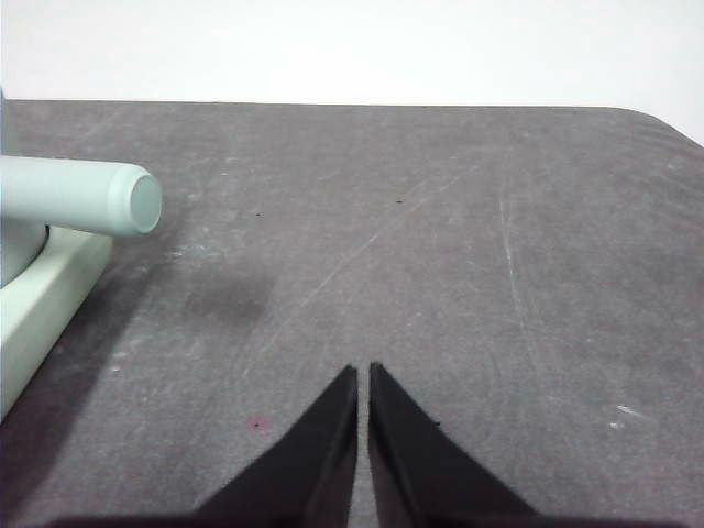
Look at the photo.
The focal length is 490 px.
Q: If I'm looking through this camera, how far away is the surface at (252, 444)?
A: 23.8 centimeters
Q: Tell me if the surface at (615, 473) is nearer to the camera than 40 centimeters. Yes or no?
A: Yes
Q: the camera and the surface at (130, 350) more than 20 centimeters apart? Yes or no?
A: Yes
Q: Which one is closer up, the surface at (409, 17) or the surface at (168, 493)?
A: The surface at (168, 493)
